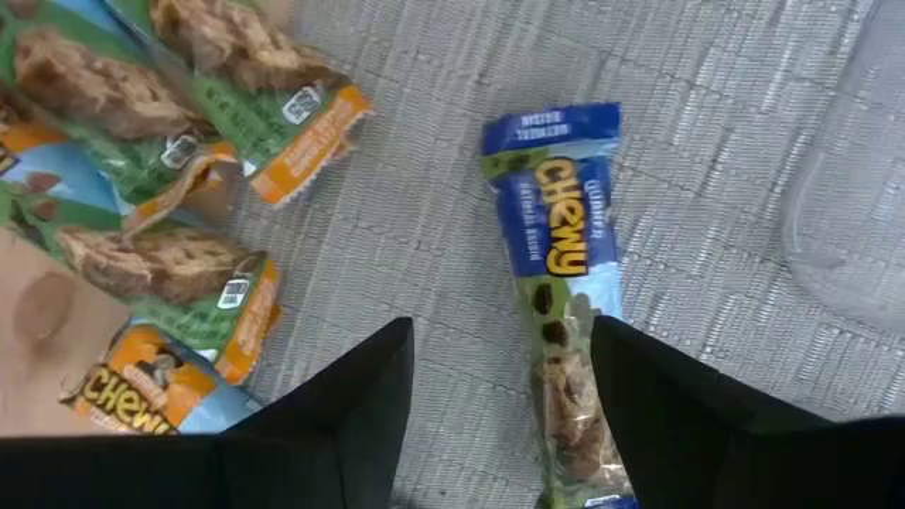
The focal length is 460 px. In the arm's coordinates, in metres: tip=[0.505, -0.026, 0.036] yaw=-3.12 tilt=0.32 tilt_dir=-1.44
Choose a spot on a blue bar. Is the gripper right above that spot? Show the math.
Blue bar: pixel (557, 306)
Going straight down, the gripper lands at: (496, 307)
Gap right in the picture ≈ 0.017 m
Gap up in the picture ≈ 0.003 m
Picture right, in the arm's axes = (cos(yaw), sin(yaw)) = (cos(-3.12), sin(-3.12)) = (-1.000, -0.022)
Picture up, in the arm's axes = (-sin(yaw), cos(yaw)) = (0.022, -1.000)
Move = gap right × picture right + gap up × picture up = 0.017 × (-1.000, -0.022) + 0.003 × (0.022, -1.000) = (-0.017, -0.003) m
Target = tip + move = (0.505, -0.026) + (-0.017, -0.003) = (0.488, -0.029) m
Distance to move = √((-0.017)² + (-0.003)²) = 0.017 m
Lined up (within 0.02 m)? 0.017 < 0.02, so yes
